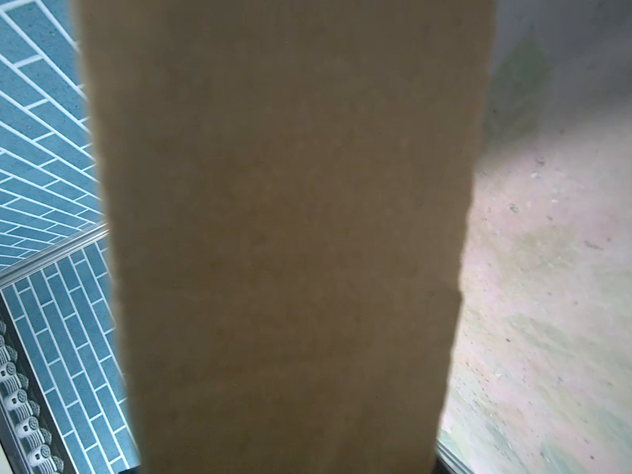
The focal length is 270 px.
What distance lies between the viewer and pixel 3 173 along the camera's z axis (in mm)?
475

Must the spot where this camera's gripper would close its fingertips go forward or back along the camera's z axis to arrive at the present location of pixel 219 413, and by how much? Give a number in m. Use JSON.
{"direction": "back", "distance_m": 0.033}

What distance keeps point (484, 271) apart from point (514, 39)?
0.11 m

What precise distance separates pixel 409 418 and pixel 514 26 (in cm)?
13.1

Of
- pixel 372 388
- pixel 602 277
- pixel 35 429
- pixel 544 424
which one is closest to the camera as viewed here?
pixel 372 388

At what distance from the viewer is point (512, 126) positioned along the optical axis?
119mm

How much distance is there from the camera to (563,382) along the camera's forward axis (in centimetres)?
15.4

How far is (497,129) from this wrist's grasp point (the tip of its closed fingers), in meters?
0.14

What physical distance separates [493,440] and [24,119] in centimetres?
75.2

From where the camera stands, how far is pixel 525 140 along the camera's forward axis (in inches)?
4.60

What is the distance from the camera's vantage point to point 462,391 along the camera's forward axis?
26.8 centimetres

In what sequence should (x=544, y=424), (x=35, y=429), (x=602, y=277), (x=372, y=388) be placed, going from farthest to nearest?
(x=35, y=429)
(x=544, y=424)
(x=602, y=277)
(x=372, y=388)

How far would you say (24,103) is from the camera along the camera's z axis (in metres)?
0.40

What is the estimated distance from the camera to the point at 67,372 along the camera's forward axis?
2.363ft

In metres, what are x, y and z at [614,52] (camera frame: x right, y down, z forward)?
(0.088, -0.051, 0.086)

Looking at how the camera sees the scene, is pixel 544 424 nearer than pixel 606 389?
No

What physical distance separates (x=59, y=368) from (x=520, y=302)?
3.507ft

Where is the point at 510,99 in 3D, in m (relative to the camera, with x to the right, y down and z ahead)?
(0.079, -0.053, 0.116)

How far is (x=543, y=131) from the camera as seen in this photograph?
0.11 m

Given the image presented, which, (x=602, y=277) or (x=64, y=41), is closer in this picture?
(x=602, y=277)

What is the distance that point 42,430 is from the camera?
0.68 m

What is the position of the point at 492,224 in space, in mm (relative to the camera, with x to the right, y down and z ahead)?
(96, -6, 150)

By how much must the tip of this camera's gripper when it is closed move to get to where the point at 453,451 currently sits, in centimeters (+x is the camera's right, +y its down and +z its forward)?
(20.0, 23.1, 28.5)

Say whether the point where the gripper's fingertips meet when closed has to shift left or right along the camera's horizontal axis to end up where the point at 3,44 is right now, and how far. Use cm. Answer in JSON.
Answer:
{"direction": "left", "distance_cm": 38.8}

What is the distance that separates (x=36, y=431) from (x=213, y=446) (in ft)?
3.51

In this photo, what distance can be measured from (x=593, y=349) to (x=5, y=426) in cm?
119.4

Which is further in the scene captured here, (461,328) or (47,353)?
(47,353)
